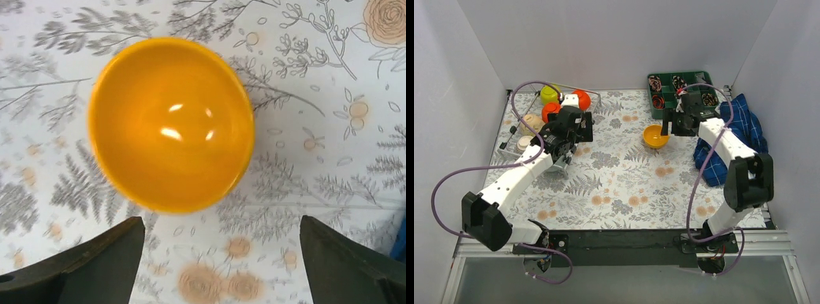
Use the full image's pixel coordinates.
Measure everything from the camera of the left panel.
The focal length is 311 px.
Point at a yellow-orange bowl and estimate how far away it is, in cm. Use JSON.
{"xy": [169, 123], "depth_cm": 23.8}
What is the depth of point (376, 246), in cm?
24.7
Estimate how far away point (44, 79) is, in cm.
26.5
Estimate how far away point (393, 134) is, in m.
0.224
